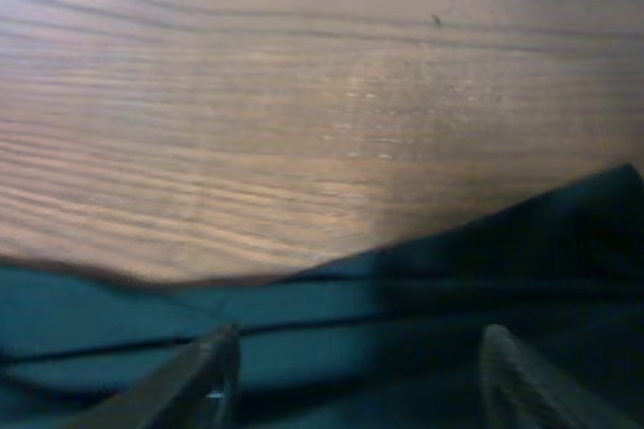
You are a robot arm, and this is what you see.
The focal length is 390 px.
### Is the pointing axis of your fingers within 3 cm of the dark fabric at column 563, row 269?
no

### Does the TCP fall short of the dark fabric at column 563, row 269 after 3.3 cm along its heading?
yes

